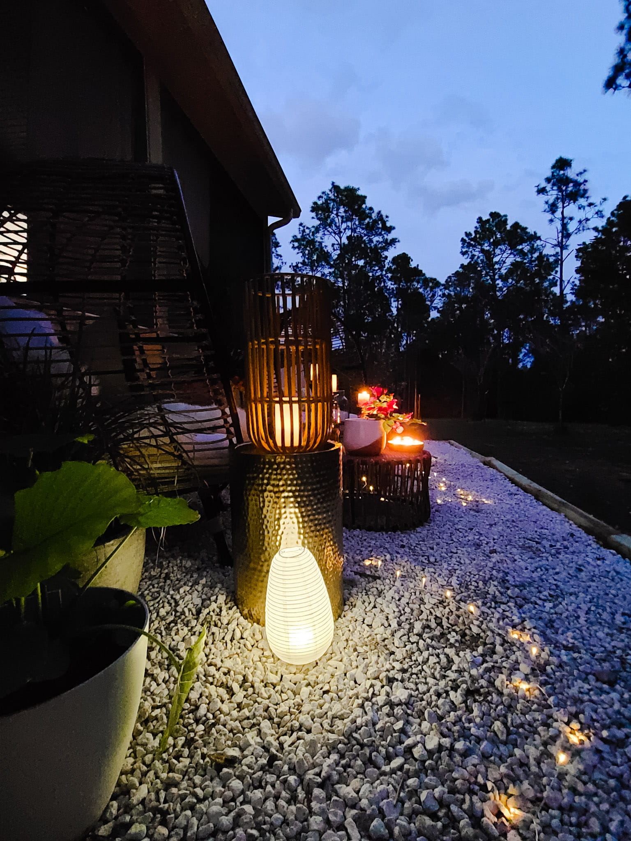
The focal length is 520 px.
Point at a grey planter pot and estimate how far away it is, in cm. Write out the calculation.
Pixel: (118, 564)
Endpoints: (77, 582), (144, 552)
Apparent size = √((144 - 77)² + (582 - 552)²) = 73 px
Actual size ≈ 17.7 cm
Distance from the camera = focal length × actual size / apparent size = 520 × 17.7 / 73 = 126.1 cm
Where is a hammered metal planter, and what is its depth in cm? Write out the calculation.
Pixel: (284, 518)
Endpoints: (263, 624), (294, 452)
Apparent size = √((294 - 263)² + (624 - 452)²) = 175 px
Actual size ≈ 48.9 cm
Distance from the camera = focal length × actual size / apparent size = 520 × 48.9 / 175 = 145.3 cm
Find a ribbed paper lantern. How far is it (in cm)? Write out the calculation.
Pixel: (297, 607)
Endpoints: (293, 547), (301, 664)
Apparent size = √((301 - 293)² + (664 - 547)²) = 117 px
Actual size ≈ 29.9 cm
Distance from the camera = focal length × actual size / apparent size = 520 × 29.9 / 117 = 132.9 cm
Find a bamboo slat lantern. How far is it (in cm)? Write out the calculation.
Pixel: (289, 362)
Endpoints: (287, 275), (290, 451)
Apparent size = √((290 - 287)² + (451 - 275)²) = 176 px
Actual size ≈ 51.8 cm
Distance from the camera = focal length × actual size / apparent size = 520 × 51.8 / 176 = 153.0 cm
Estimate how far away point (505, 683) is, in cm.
127.7
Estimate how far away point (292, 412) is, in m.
1.516
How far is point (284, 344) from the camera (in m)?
1.546
